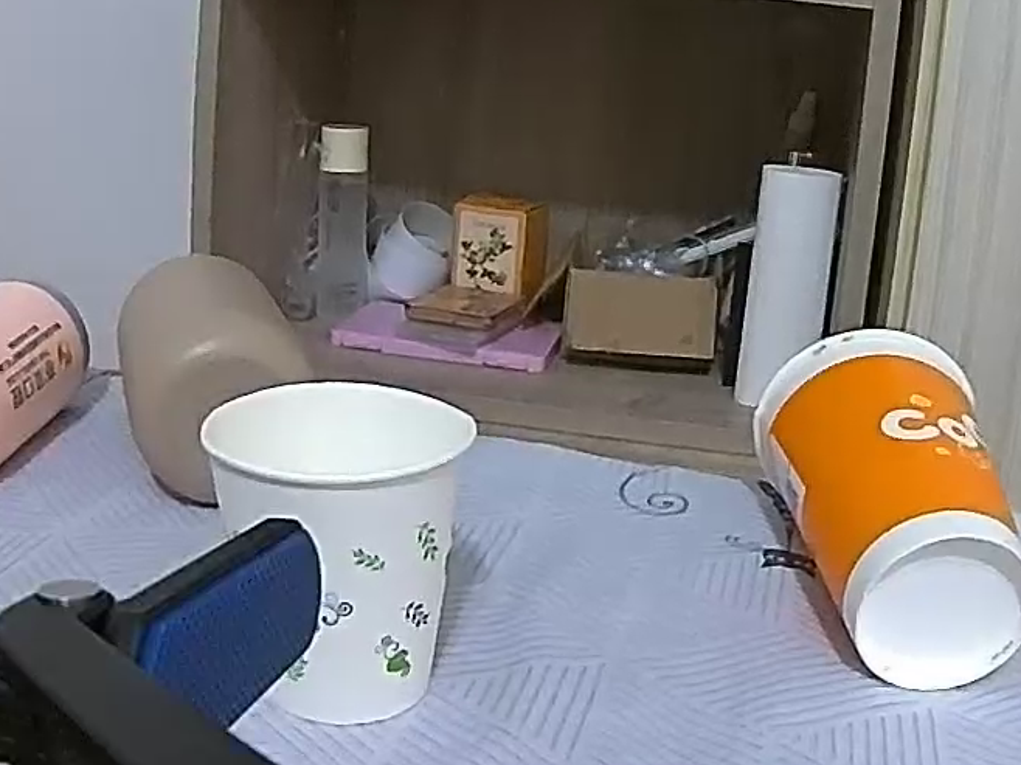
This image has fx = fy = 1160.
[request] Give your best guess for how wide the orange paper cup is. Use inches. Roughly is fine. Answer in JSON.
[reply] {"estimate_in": 3}
